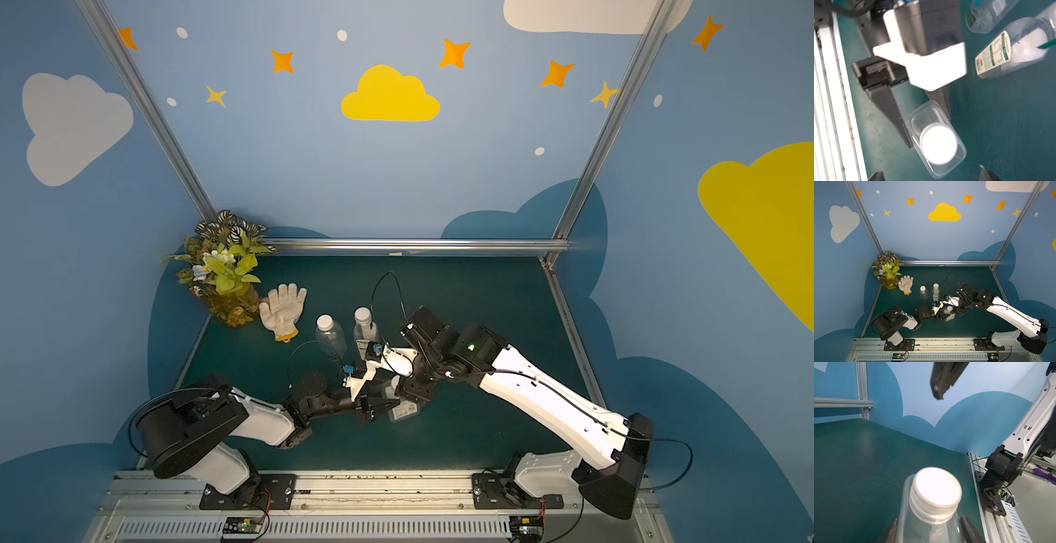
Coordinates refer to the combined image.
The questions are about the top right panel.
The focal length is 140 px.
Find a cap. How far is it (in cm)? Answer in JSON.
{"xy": [938, 145], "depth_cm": 14.1}
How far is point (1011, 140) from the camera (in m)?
0.33
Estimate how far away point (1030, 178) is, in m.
0.33
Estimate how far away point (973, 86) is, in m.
0.33
